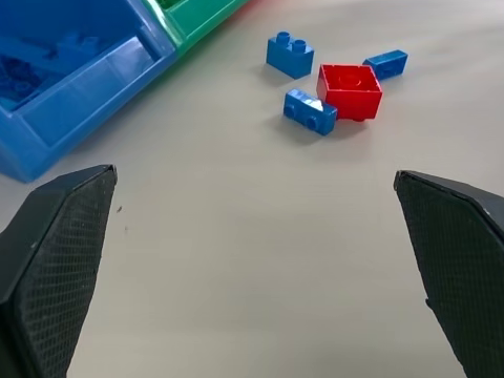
Q: Pulling a string tight with the blue block at (x=386, y=65) as the anchor and the small blue plastic brick at (x=288, y=54) as the far end, which way does it stretch in the image, left or right?
A: Left
Q: If you cut the photo vertically between the small blue plastic brick at (x=288, y=54) and the blue block at (x=386, y=65), would the blue block at (x=386, y=65) be on the right-hand piece?
A: Yes
